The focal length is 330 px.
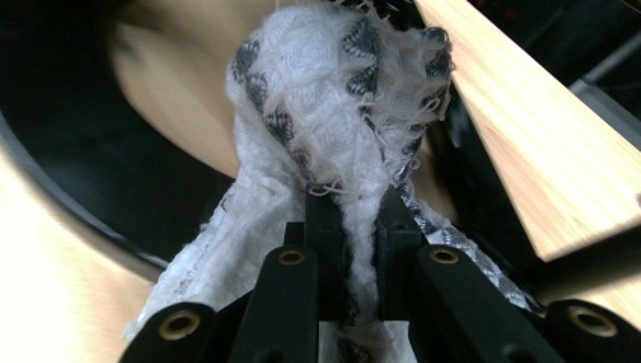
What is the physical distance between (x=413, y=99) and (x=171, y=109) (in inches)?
3.94

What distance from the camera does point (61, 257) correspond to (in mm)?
93

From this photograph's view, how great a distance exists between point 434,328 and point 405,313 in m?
0.014

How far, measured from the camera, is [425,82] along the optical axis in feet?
0.288

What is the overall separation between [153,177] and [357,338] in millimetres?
86

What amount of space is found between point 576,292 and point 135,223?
15.7 centimetres

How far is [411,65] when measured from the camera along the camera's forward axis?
0.086 meters

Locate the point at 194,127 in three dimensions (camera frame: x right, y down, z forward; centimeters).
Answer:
(-5.2, -2.2, 13.6)

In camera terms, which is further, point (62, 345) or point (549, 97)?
point (549, 97)

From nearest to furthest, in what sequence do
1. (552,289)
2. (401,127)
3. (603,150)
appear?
(401,127) → (552,289) → (603,150)

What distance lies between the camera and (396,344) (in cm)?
8.0

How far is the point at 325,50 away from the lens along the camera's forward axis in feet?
0.261

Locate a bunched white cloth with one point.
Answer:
[340, 114]

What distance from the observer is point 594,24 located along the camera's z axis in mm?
1272

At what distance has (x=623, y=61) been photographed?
1.153 meters

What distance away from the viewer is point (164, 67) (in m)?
0.149

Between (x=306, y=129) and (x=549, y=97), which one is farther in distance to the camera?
(x=549, y=97)

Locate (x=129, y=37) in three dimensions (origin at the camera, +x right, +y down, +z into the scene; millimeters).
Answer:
(-89, -67, 152)
